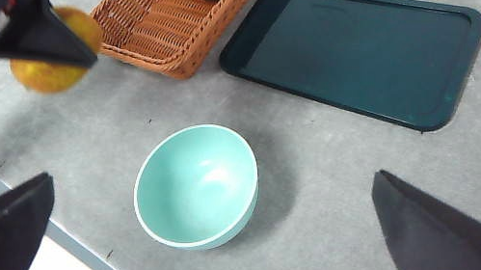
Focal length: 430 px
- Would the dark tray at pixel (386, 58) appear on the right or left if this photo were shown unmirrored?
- Right
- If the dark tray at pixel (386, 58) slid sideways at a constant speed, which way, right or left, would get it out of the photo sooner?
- Right
